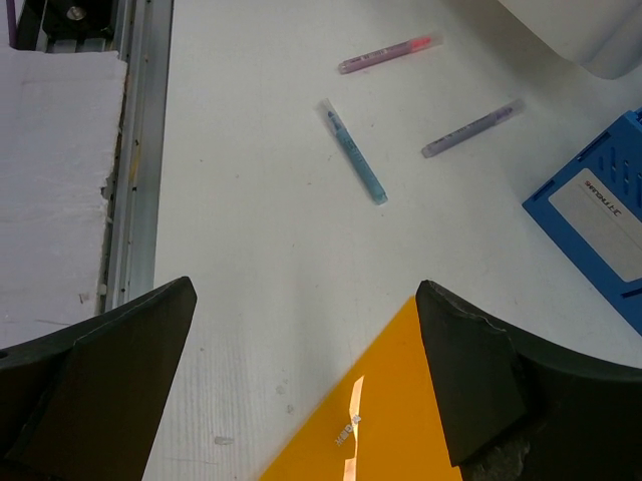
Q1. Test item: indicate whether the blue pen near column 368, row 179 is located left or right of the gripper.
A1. That's right.

